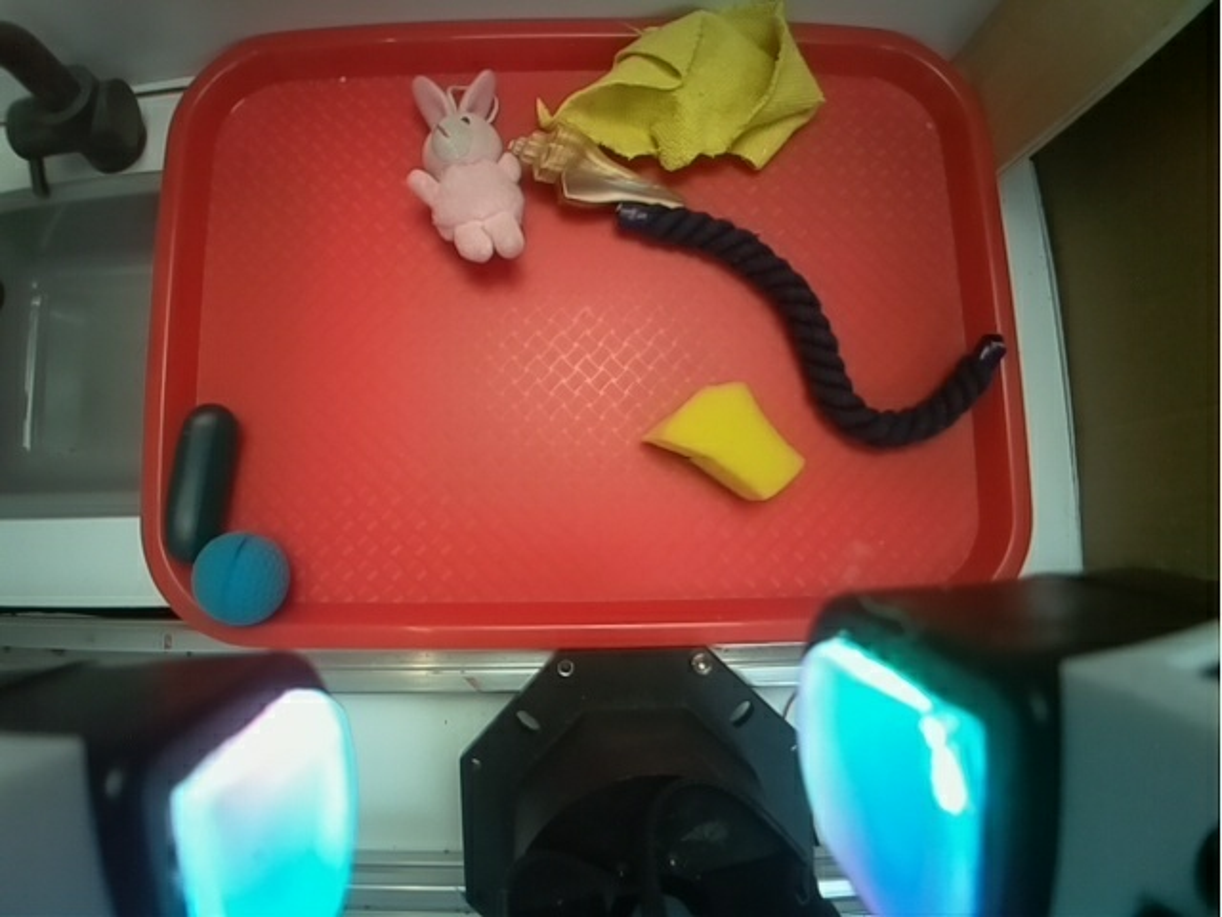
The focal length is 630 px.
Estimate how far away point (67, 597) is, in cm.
28.3
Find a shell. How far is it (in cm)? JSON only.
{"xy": [592, 176], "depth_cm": 28.8}
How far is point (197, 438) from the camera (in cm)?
27.1
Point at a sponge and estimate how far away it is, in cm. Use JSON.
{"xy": [732, 440], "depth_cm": 27.0}
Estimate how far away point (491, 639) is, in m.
0.277
